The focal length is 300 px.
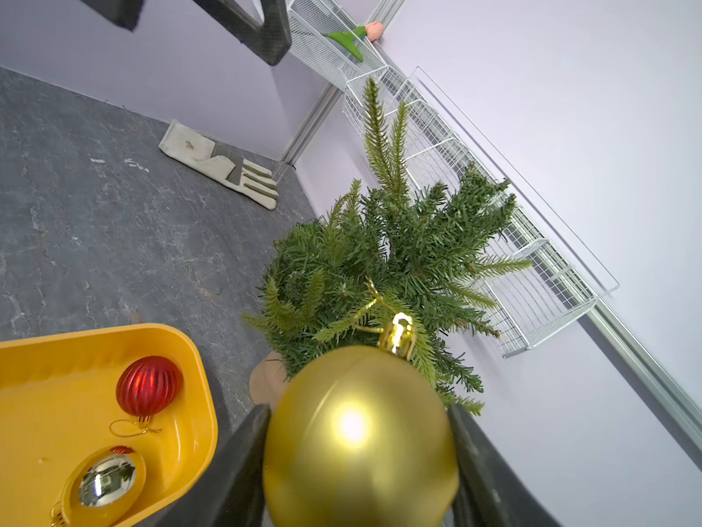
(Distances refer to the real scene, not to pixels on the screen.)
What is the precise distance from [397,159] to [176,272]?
0.387 meters

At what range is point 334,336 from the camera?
236mm

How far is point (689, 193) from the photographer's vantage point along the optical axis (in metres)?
0.383

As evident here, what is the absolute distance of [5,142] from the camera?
0.404 metres

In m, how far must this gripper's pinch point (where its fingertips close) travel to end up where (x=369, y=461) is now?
0.031

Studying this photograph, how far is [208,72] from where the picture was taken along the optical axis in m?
0.649

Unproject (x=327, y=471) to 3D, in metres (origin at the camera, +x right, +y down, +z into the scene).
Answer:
(-0.005, 0.043, 0.066)

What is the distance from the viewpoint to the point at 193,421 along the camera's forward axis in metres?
0.339

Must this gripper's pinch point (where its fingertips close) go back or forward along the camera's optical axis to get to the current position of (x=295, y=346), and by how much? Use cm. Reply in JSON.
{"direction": "forward", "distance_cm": 17.8}

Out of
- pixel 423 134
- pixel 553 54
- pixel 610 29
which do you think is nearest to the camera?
pixel 610 29

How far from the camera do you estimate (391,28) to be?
72.3 centimetres

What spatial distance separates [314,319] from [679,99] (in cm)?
55.2

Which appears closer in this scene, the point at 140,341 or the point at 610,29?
the point at 140,341

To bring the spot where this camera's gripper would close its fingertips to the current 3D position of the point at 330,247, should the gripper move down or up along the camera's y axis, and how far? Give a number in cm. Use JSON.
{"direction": "up", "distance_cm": 6.3}

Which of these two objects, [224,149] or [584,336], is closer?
[584,336]

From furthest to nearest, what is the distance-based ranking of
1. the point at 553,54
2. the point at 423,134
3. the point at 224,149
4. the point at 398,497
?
the point at 224,149 > the point at 423,134 > the point at 553,54 > the point at 398,497

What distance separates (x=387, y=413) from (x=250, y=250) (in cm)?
56.6

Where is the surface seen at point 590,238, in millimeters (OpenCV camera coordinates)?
(369, -36, 450)

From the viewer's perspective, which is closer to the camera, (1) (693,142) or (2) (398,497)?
(2) (398,497)

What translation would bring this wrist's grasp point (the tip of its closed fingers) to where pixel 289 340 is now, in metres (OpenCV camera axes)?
(-0.058, 0.017, 0.178)

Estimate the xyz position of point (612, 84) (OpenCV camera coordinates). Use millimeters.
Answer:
(393, -251, 433)

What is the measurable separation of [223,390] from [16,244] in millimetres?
289

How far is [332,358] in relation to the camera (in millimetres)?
83

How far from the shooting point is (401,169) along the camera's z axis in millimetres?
263

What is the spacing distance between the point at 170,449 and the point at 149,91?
64.4 centimetres

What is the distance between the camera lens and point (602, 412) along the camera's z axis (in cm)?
44.8

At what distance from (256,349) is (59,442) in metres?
0.231
